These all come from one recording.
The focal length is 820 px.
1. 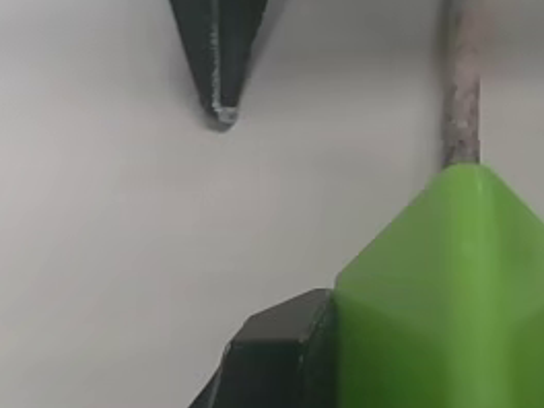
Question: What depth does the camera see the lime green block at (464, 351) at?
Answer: 72 millimeters

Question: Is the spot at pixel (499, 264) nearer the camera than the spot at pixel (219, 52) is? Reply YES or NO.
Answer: YES

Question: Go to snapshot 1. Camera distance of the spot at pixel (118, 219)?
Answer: 108 millimeters

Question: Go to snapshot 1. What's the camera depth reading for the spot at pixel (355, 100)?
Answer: 113 millimeters

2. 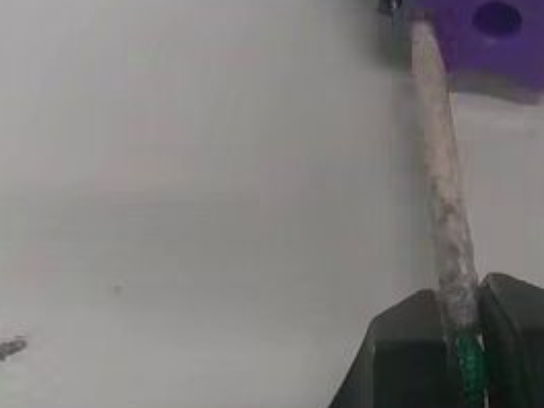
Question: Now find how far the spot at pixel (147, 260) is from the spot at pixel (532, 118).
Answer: 63 millimeters

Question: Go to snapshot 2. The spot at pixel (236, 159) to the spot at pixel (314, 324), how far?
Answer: 31 millimeters

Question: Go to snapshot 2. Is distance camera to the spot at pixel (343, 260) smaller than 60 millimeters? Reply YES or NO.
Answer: NO

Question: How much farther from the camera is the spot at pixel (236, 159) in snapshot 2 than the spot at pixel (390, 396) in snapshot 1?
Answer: 52 millimeters

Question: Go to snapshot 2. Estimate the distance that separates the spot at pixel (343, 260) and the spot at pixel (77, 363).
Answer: 40 millimeters

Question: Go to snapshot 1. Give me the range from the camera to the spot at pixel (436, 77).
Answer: 113 millimeters

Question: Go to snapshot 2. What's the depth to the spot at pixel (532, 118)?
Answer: 124 millimeters

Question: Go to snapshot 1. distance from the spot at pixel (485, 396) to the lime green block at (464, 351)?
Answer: 5 millimeters

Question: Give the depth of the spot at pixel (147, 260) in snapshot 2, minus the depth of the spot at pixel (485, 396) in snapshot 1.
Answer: 55 millimeters

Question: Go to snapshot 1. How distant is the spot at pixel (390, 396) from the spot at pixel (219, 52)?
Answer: 53 millimeters

